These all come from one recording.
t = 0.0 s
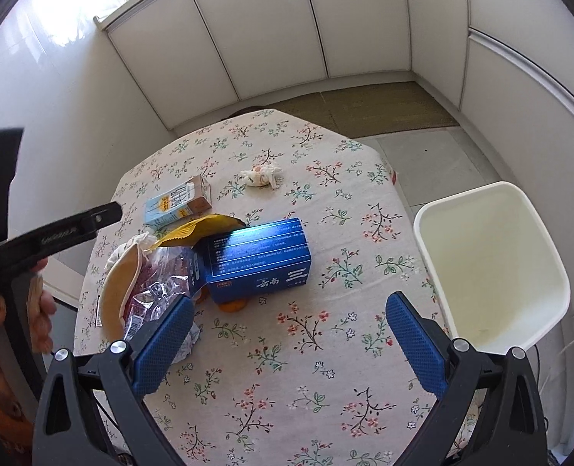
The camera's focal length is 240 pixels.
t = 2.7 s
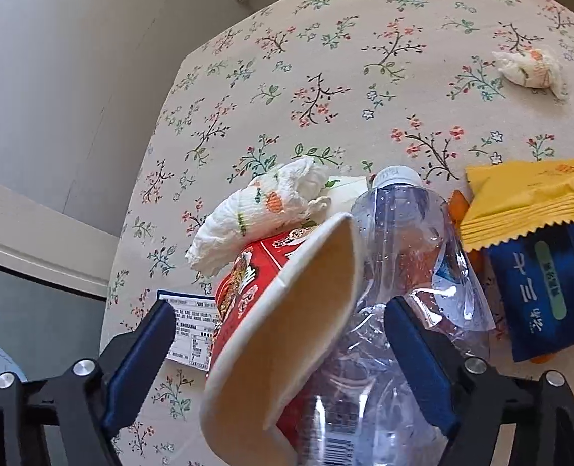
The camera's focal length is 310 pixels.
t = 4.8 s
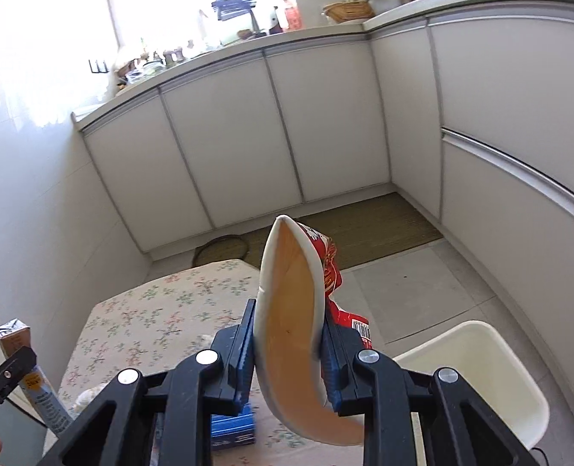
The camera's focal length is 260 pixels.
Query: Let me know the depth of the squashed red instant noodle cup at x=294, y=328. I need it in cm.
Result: Around 9 centimeters.
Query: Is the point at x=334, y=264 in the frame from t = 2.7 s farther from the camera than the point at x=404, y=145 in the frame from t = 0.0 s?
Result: Nope.
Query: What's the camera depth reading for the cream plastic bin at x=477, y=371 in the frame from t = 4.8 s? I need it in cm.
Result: Around 30 centimeters.
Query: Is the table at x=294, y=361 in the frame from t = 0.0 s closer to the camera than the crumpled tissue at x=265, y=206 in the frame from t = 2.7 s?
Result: Nope.
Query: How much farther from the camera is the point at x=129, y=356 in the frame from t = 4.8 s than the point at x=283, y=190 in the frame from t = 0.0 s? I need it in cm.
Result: 6 centimeters.
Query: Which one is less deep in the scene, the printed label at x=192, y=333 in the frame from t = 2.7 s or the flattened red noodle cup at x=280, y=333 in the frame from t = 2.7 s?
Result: The flattened red noodle cup.
